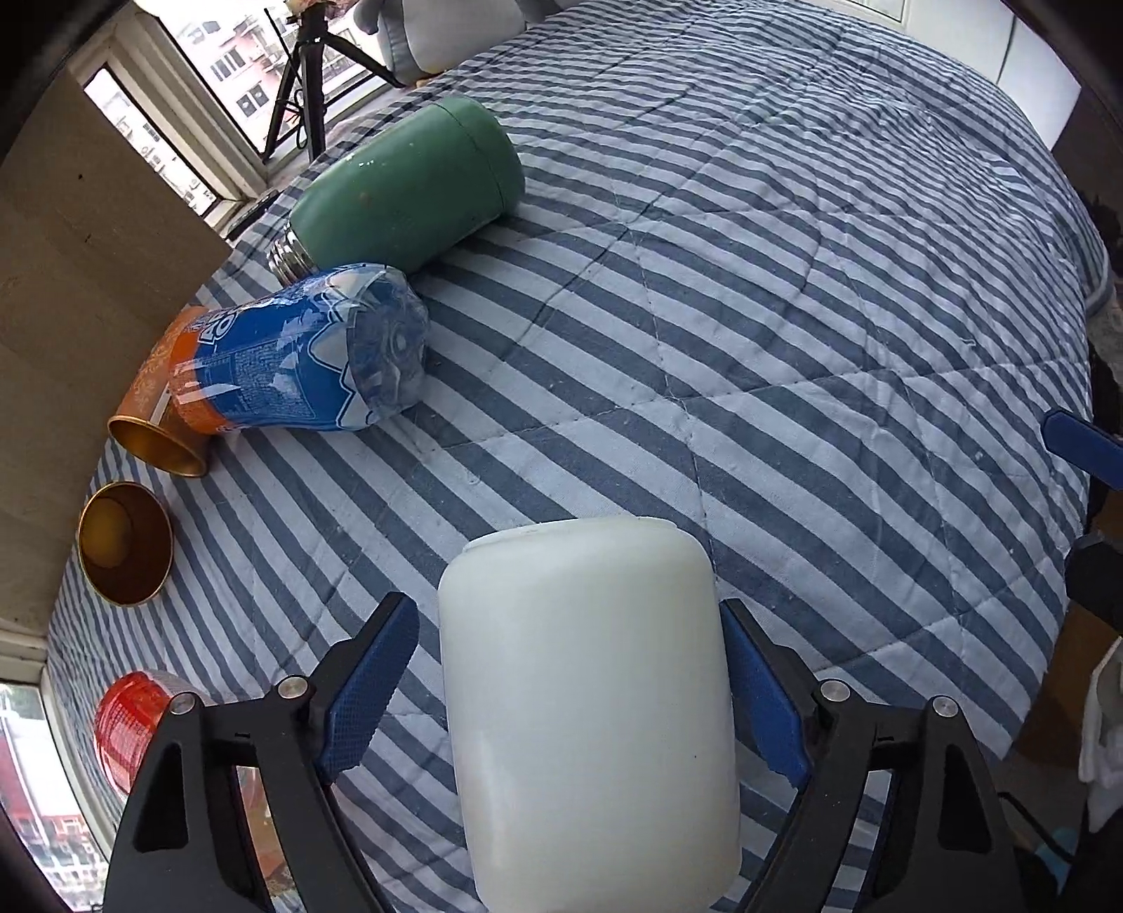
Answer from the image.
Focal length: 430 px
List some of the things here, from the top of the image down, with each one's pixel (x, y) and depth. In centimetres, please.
1. green thermos bottle: [434, 178], 15.0 cm
2. blue plastic bottle: [342, 347], 12.4 cm

